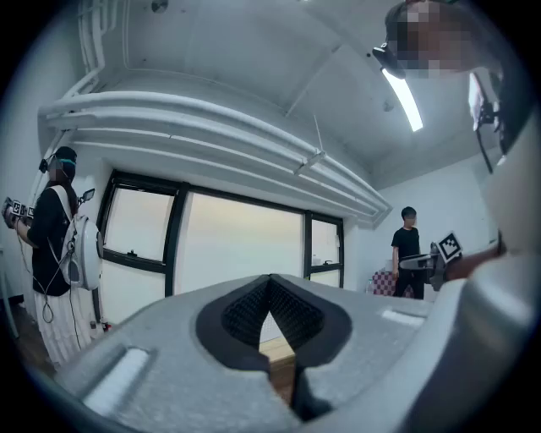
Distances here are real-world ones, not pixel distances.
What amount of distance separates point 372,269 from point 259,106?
3548 mm

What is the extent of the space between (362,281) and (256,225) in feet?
7.253

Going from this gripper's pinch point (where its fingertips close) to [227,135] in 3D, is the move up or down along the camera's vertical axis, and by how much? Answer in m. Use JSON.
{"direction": "up", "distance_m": 0.656}

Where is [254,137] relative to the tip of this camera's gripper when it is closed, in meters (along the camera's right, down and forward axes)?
(-0.123, -0.663, 0.801)

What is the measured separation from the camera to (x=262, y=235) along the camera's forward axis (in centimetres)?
155.4

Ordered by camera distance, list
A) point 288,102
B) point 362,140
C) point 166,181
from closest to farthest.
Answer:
point 166,181
point 288,102
point 362,140

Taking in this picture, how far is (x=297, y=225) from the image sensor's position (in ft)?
6.004

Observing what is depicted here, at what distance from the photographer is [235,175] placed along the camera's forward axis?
3.890ft

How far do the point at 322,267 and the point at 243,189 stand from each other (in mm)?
1639

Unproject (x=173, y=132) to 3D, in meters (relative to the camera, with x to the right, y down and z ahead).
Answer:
(-0.733, -0.634, 0.741)

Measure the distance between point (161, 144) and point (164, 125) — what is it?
0.298 m

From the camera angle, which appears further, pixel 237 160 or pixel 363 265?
pixel 363 265

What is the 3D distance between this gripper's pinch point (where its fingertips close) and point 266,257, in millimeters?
1488

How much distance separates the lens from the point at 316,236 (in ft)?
6.290

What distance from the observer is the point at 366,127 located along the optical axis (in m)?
1.630

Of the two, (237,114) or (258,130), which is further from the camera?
(258,130)

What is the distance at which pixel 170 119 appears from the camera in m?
0.651

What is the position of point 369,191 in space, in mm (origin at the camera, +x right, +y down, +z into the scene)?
(1458, -342, 1569)

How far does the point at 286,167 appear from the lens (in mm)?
1201

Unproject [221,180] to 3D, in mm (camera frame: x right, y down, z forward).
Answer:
(-450, -321, 1127)

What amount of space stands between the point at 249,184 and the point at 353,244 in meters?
1.999

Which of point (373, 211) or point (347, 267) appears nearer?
point (347, 267)

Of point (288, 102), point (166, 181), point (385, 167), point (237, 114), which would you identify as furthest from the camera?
point (385, 167)

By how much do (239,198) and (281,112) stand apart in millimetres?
1363

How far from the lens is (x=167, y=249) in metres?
0.993

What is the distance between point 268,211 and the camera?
5.436ft

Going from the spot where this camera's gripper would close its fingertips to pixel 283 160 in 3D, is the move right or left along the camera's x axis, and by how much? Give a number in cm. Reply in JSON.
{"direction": "right", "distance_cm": 12.1}
